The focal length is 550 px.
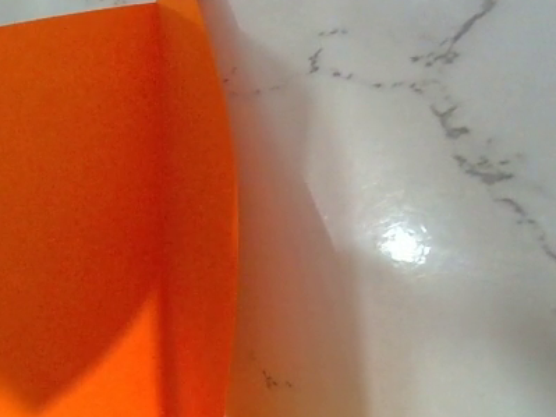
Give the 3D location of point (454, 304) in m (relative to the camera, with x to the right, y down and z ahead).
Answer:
(0.022, 0.012, 0.070)

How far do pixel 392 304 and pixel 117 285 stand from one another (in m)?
0.052

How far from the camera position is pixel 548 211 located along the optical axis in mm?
64

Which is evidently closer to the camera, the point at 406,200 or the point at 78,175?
the point at 406,200

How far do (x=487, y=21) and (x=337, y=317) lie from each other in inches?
1.69

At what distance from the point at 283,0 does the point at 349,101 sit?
2.2 cm

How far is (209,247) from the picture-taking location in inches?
3.72

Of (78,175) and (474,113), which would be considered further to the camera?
(78,175)

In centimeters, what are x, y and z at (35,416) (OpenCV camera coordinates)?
(-4.5, 3.9, 9.5)

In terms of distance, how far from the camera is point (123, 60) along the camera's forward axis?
100 millimetres

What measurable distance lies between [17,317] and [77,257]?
1.5 cm

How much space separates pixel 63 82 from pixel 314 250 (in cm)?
5.2

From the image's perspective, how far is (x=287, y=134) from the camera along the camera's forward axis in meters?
0.090

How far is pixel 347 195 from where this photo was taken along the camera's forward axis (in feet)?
0.268

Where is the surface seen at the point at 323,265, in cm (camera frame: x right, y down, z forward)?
(0.7, 0.9, 8.4)

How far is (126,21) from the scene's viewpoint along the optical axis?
3.97 inches

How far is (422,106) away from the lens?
7.4 cm

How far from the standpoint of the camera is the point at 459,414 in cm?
6.9

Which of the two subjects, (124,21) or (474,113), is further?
(124,21)

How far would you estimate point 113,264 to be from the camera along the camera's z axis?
0.100m

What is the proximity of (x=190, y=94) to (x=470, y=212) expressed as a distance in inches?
2.09
